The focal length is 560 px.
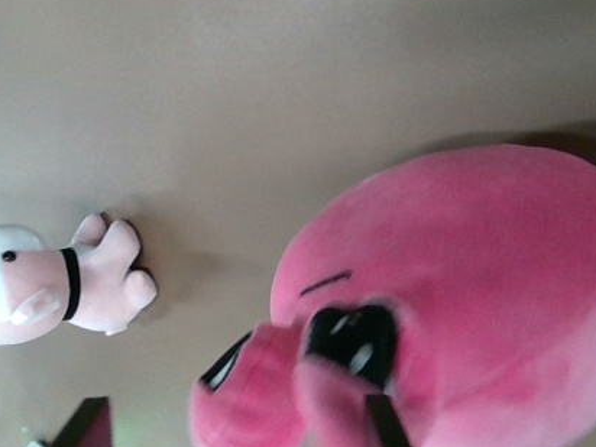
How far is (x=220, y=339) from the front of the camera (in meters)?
0.549

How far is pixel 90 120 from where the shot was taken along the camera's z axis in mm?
541

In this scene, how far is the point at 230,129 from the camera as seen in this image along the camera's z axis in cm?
42.1

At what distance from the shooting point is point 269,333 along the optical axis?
210 millimetres

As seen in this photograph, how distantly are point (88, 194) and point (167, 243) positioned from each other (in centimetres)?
12.9

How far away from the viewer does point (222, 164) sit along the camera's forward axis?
0.443 metres

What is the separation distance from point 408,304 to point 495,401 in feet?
0.148

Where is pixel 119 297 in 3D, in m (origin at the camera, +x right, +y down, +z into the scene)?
(-0.181, 0.075, 0.561)

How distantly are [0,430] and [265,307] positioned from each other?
1271mm

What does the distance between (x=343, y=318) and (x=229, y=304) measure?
354 mm

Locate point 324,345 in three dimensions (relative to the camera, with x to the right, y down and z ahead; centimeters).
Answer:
(0.8, 3.7, 17.0)

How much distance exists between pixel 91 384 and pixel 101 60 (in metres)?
0.534

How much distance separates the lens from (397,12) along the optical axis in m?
0.303

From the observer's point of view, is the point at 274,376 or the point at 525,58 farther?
the point at 525,58

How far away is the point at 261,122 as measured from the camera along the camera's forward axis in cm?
39.8

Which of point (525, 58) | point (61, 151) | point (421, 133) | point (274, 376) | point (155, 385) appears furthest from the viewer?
point (155, 385)

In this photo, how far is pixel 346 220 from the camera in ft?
0.769

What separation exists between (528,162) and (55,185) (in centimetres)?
56.4

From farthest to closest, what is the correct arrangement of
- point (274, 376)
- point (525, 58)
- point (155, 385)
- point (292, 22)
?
1. point (155, 385)
2. point (292, 22)
3. point (525, 58)
4. point (274, 376)

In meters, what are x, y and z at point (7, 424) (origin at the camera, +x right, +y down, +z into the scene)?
(-0.698, 0.484, 1.317)

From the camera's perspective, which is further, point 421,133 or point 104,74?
point 104,74

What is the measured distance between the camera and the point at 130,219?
1.862 ft
